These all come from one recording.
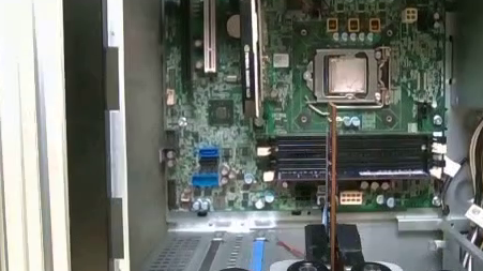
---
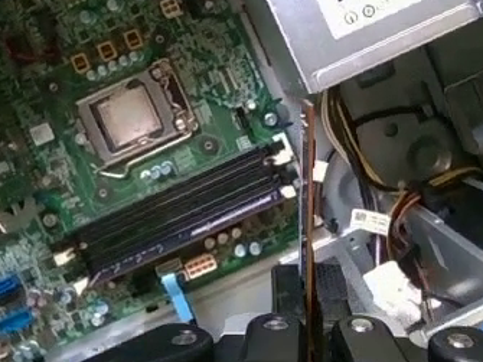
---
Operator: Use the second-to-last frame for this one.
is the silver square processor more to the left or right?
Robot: right
